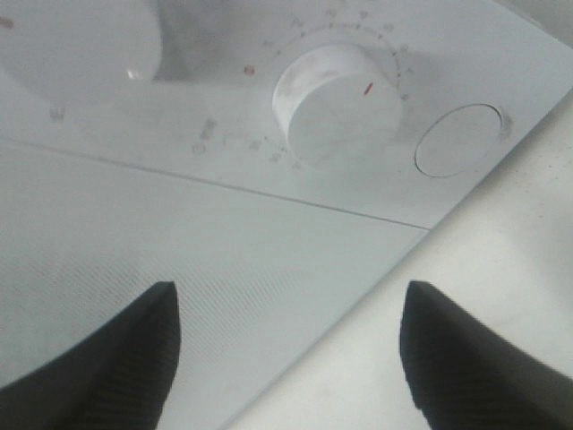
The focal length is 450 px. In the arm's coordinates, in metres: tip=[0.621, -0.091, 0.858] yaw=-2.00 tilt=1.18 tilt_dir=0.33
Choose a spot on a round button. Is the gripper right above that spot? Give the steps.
Round button: pixel (459, 139)
Spot straight below the gripper: (538, 333)
Offset right in the image ≈ 0.010 m (measured parallel to the ground, though from here the point appears left of the landing spot)
Offset up in the image ≈ 0.069 m
Image right, in the arm's axes = (cos(yaw), sin(yaw)) = (cos(-2.00), sin(-2.00)) = (-0.416, -0.909)
Image up, in the arm's axes = (-sin(yaw), cos(yaw)) = (0.909, -0.416)
Move = offset right × image right + offset up × image up = 0.010 × (-0.416, -0.909) + 0.069 × (0.909, -0.416) = (0.059, -0.038) m
Goal = tip + move = (0.621, -0.091) + (0.059, -0.038) = (0.680, -0.129) m
Length of the move = √(0.059² + (-0.038)²) = 0.070 m
Lined up (within 0.02 m)? 0.070 ≥ 0.02, so no
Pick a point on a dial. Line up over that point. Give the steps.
Dial: pixel (336, 107)
Spot straight below the gripper: (538, 333)
Offset right in the image ≈ 0.019 m (measured parallel to the ground, though from here the point appears left of the landing spot)
Offset up in the image ≈ 0.055 m
Image right, in the arm's axes = (cos(yaw), sin(yaw)) = (cos(-2.00), sin(-2.00)) = (-0.416, -0.909)
Image up, in the arm's axes = (-sin(yaw), cos(yaw)) = (0.909, -0.416)
Move = offset right × image right + offset up × image up = 0.019 × (-0.416, -0.909) + 0.055 × (0.909, -0.416) = (0.042, -0.040) m
Goal = tip + move = (0.621, -0.091) + (0.042, -0.040) = (0.663, -0.131) m
Length of the move = √(0.042² + (-0.040)²) = 0.058 m
Lined up to begin with (within 0.02 m)? 0.058 ≥ 0.02, so no
